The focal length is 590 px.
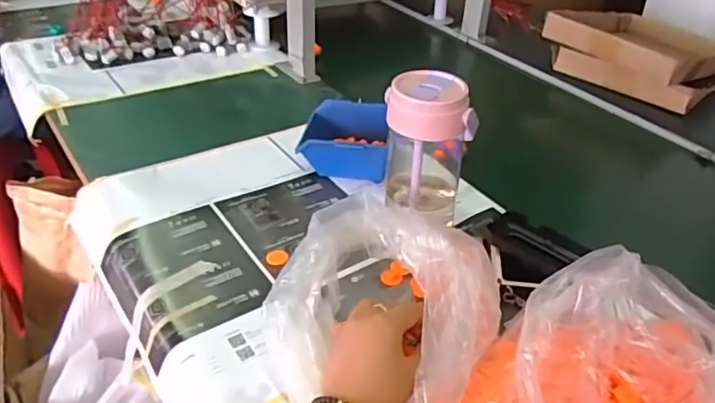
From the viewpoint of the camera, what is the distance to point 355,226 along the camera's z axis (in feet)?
1.927

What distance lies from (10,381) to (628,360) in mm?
678

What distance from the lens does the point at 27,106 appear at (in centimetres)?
93.7

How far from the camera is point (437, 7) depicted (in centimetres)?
129.3

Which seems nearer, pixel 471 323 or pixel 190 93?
pixel 471 323

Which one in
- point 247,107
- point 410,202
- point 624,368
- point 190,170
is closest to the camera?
point 624,368

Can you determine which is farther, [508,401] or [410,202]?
[410,202]

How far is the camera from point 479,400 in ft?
1.504

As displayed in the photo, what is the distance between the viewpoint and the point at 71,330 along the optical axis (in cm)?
74.8

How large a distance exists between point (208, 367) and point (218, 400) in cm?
3.7

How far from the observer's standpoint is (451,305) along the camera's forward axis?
0.479 metres

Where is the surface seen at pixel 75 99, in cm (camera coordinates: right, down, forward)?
(-41.1, -15.0, 91.1)

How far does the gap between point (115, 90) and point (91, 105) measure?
51mm

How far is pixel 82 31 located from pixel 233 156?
0.469 m

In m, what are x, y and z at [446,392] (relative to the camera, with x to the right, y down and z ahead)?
(0.071, 0.151, 0.460)

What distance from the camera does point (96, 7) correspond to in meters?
1.064

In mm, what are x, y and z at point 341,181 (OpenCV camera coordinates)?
(-19, -26, 765)

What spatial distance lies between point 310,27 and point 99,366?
57.9 cm

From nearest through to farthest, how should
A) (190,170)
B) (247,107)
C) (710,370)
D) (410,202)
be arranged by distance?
1. (710,370)
2. (410,202)
3. (190,170)
4. (247,107)

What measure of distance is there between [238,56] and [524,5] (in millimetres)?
749

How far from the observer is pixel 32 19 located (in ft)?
3.841

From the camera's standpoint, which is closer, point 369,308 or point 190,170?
point 369,308

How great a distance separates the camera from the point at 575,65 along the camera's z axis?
1.078 m
